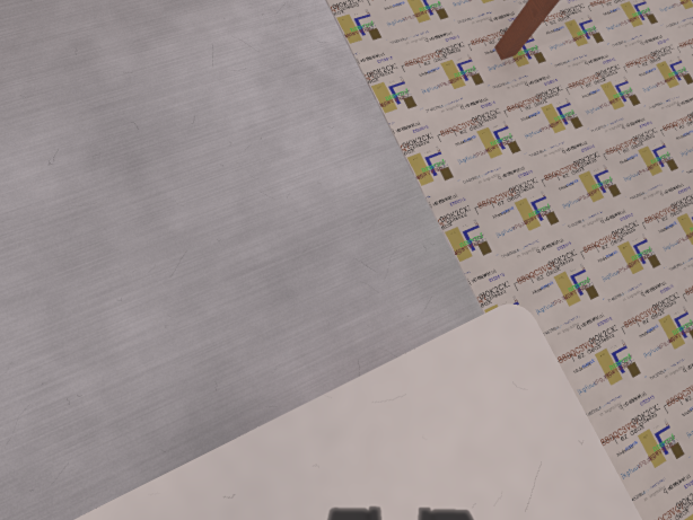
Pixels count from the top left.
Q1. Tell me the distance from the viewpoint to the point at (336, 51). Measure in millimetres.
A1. It's 341 millimetres away.

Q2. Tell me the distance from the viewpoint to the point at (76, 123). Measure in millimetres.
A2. It's 300 millimetres away.

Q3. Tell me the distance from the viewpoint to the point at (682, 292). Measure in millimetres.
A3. It's 1443 millimetres away.

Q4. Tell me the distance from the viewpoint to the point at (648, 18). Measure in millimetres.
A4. It's 1653 millimetres away.

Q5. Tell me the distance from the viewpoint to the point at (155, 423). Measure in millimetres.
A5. It's 271 millimetres away.

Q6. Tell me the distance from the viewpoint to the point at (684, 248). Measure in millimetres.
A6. It's 1477 millimetres away.

